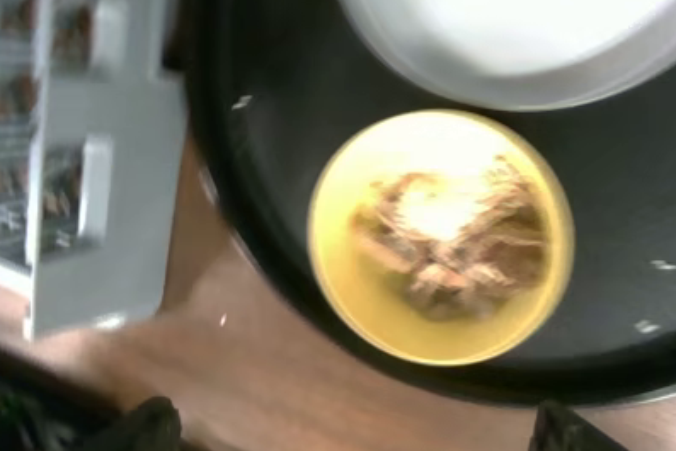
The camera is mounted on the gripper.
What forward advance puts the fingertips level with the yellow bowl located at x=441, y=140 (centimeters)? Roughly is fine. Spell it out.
nineteen centimetres

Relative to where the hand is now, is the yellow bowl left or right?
right

